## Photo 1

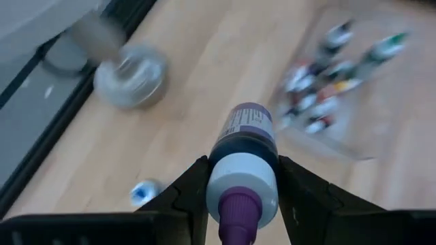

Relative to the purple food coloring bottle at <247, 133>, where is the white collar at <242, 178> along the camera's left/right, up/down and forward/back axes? left 4 millimetres, down 16 millimetres and back 21 millimetres
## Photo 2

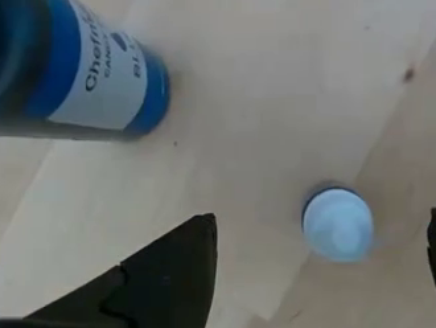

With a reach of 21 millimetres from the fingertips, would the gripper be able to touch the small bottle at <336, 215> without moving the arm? yes
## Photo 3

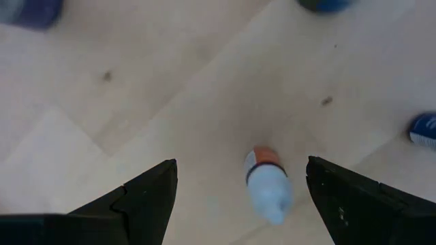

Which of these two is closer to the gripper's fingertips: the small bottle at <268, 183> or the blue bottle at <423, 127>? the small bottle
